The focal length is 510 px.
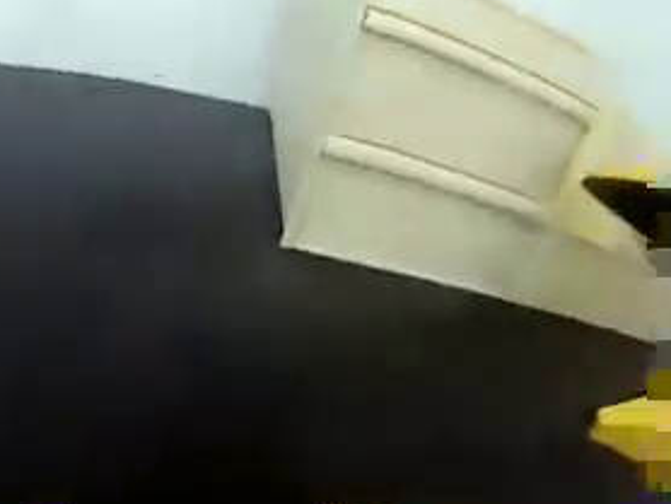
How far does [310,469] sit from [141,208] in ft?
0.495

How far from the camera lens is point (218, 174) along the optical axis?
0.958 feet

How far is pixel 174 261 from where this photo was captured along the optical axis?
0.208m

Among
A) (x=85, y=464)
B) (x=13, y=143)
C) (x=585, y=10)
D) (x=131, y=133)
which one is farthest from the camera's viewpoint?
(x=585, y=10)

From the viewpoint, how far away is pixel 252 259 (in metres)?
0.230

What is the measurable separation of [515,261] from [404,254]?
2.54 inches

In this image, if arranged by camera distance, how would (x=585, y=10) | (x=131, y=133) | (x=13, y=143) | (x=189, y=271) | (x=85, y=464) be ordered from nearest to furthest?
(x=85, y=464)
(x=189, y=271)
(x=13, y=143)
(x=131, y=133)
(x=585, y=10)

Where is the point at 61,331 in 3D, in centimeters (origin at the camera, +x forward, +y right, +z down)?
(15.1, -9.0, 2.6)

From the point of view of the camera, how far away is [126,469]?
0.395 feet

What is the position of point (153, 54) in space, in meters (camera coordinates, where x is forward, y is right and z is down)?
(0.397, -0.147, -0.173)

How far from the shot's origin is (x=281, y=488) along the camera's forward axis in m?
0.135

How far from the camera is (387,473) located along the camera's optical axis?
0.154 m

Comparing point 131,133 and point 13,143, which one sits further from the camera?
point 131,133

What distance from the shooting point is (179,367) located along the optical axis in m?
0.160

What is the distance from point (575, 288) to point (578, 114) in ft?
0.349

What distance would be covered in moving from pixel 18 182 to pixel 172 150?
0.105m

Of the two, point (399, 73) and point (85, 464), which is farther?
point (399, 73)

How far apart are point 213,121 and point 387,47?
20.8 cm

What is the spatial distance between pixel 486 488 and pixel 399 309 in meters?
0.096

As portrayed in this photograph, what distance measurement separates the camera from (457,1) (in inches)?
7.48

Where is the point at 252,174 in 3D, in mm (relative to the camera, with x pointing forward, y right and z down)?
(309, -50, -48)

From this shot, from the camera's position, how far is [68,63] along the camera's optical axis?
15.11 inches
